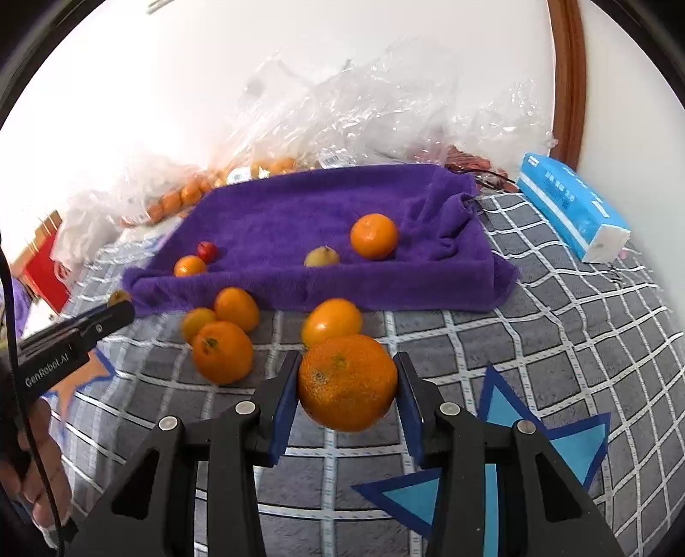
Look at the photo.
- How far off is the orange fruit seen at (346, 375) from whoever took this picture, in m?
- About 0.092 metres.
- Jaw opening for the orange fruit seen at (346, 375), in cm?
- About 3.8 centimetres.
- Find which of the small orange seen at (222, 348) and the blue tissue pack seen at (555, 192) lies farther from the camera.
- The blue tissue pack.
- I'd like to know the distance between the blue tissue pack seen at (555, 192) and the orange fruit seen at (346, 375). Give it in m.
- About 0.309 metres.
